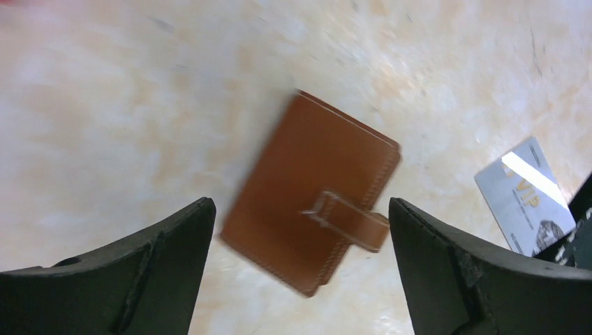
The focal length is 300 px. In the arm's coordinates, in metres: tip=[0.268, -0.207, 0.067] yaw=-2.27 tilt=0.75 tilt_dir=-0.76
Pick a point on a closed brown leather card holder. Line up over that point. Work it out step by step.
Closed brown leather card holder: pixel (311, 192)
Going straight down, the gripper lands at: (298, 198)
Offset right in the picture ~ 0.006 m
Offset up in the picture ~ 0.004 m
Picture right, in the arm's axes = (cos(yaw), sin(yaw)) = (cos(-2.27), sin(-2.27)) = (-0.644, -0.765)
Picture up, in the arm's axes = (-sin(yaw), cos(yaw)) = (0.765, -0.644)
Move = offset right * picture right + offset up * picture up = 0.006 * (-0.644, -0.765) + 0.004 * (0.765, -0.644) = (-0.001, -0.007) m
Target = tip + move = (0.268, -0.207) + (-0.001, -0.007) = (0.267, -0.214) m
Length of the move = sqrt((-0.001)**2 + (-0.007)**2) = 0.007 m
Lined up to begin with (within 0.02 m)? 0.007 < 0.02, so yes
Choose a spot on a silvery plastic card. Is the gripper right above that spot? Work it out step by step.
Silvery plastic card: pixel (525, 194)
Going straight down, the gripper lands at: (298, 198)
Offset right in the picture ~ 0.170 m
Offset up in the picture ~ -0.008 m
Picture right, in the arm's axes = (cos(yaw), sin(yaw)) = (cos(-2.27), sin(-2.27)) = (-0.644, -0.765)
Picture up, in the arm's axes = (-sin(yaw), cos(yaw)) = (0.765, -0.644)
Move = offset right * picture right + offset up * picture up = 0.170 * (-0.644, -0.765) + (-0.008) * (0.765, -0.644) = (-0.116, -0.125) m
Target = tip + move = (0.268, -0.207) + (-0.116, -0.125) = (0.152, -0.332) m
Length of the move = sqrt((-0.116)**2 + (-0.125)**2) = 0.171 m
Lined up (within 0.02 m)? 0.171 >= 0.02, so no
